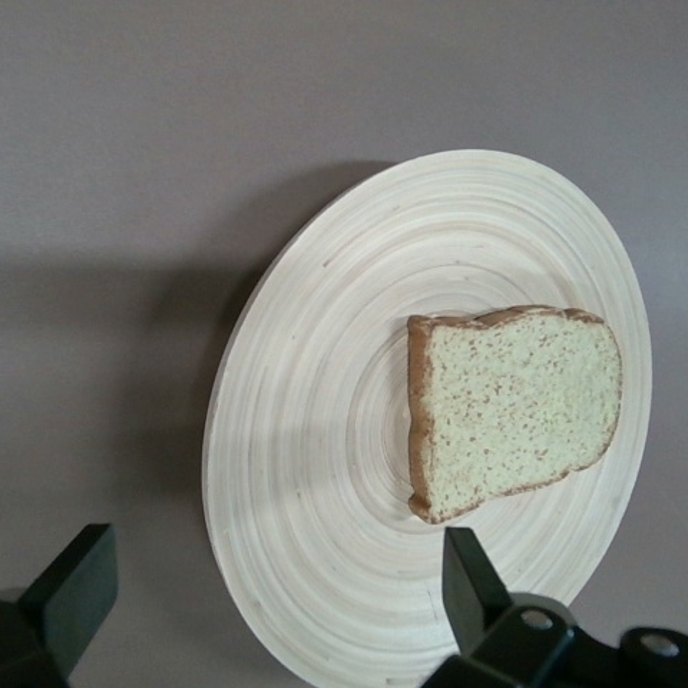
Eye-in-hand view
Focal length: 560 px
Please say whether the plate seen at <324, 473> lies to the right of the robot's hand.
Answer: Yes.
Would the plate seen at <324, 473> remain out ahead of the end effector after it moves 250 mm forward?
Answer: No.
